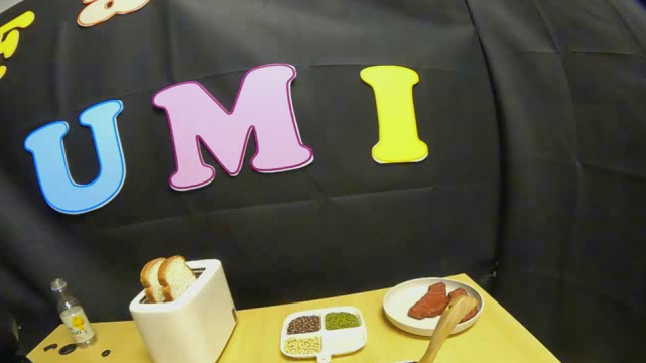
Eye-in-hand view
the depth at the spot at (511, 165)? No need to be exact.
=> around 92 centimetres
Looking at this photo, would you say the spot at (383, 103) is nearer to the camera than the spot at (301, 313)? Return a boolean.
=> false
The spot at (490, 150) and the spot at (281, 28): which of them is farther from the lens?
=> the spot at (490, 150)
